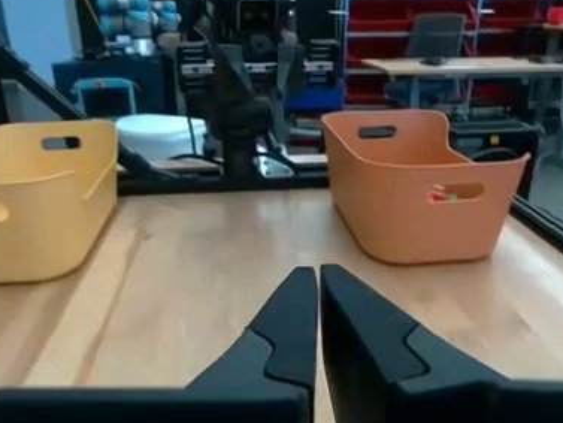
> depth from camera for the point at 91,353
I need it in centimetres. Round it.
40
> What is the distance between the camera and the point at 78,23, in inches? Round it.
164
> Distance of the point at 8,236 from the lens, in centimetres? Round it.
47
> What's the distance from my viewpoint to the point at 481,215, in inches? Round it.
20
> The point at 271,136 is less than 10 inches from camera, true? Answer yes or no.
no
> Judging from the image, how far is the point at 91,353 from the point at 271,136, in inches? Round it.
19
